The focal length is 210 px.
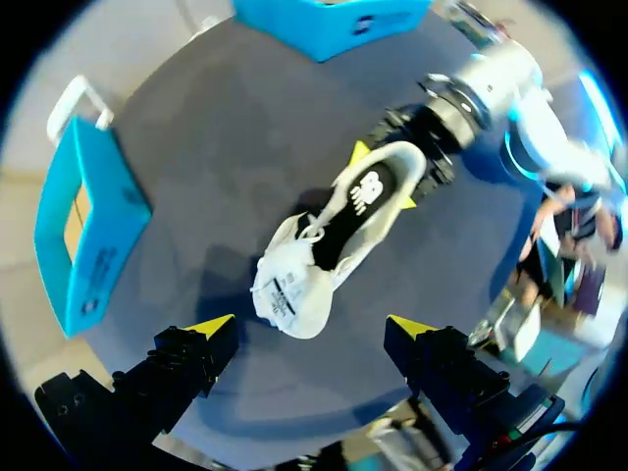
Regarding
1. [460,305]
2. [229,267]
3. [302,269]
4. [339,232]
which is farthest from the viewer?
[460,305]

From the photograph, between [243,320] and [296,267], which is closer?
[296,267]

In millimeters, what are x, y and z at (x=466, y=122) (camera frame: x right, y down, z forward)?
(173, -133, 156)

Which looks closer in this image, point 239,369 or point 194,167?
point 194,167

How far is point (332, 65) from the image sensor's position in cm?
28.7

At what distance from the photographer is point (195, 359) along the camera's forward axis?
6.4 centimetres

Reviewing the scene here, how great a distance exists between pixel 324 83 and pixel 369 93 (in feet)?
0.27

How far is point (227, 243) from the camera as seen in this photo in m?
0.30

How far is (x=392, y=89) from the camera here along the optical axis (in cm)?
29.6

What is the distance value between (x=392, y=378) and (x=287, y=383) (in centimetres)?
20.8

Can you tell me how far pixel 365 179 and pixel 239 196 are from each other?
18.4 cm

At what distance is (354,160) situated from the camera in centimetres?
26.7

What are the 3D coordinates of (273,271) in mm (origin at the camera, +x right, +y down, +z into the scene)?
(-46, 37, 240)

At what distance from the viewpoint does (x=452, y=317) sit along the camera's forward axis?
33.1 cm

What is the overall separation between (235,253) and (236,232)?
3.3cm

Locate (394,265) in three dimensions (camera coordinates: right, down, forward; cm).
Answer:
(13.4, 4.1, 31.7)

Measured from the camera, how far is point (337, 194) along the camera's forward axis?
21.9cm

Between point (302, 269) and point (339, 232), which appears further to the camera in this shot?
point (339, 232)

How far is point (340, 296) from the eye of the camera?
0.31 m

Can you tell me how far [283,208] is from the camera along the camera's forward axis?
30.1 centimetres

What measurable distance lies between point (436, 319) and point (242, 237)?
0.38m

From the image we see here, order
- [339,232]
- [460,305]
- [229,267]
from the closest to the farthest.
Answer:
[339,232], [229,267], [460,305]

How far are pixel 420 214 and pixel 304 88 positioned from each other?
293 millimetres
